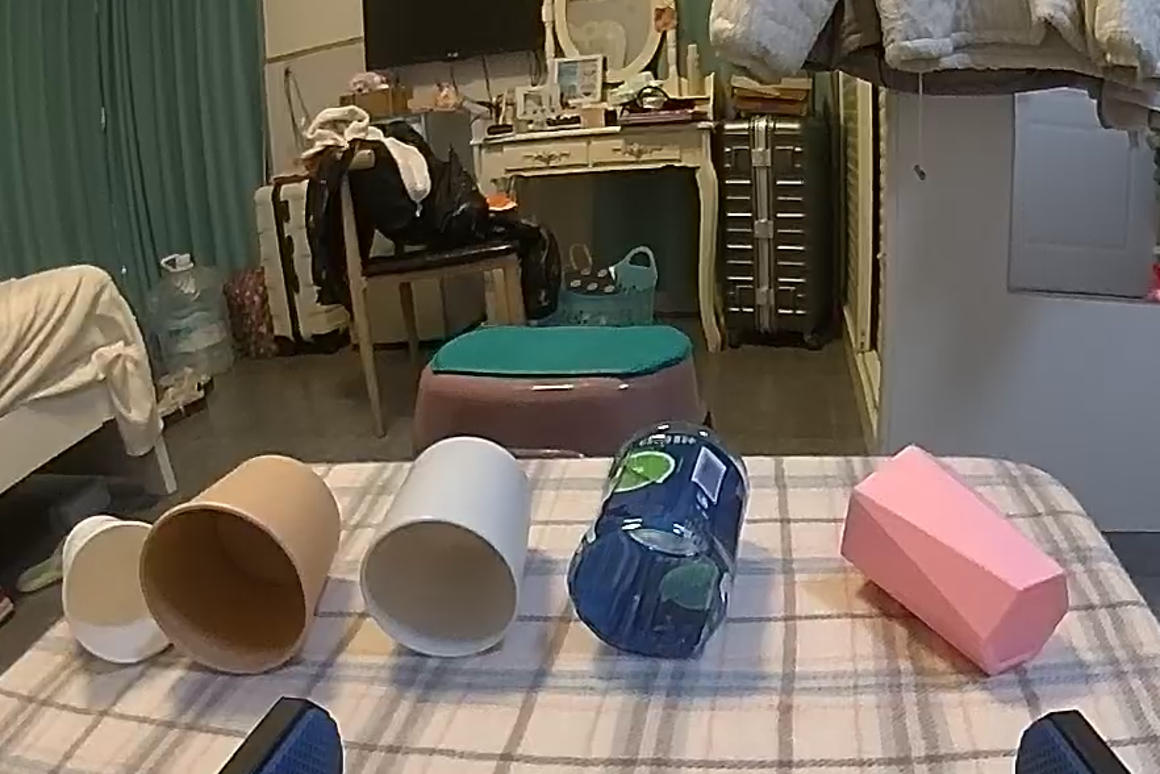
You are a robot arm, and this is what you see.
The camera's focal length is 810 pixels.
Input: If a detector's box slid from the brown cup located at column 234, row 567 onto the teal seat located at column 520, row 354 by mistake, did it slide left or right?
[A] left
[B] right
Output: [B]
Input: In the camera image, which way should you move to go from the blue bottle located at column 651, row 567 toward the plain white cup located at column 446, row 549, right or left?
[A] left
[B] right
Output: [A]
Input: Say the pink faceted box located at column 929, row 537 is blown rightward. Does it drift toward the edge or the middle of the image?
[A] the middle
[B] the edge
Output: [B]
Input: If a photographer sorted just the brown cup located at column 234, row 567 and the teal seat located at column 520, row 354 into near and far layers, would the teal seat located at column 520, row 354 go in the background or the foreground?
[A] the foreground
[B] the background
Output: [B]
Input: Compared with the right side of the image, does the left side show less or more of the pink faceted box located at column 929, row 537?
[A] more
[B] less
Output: [B]
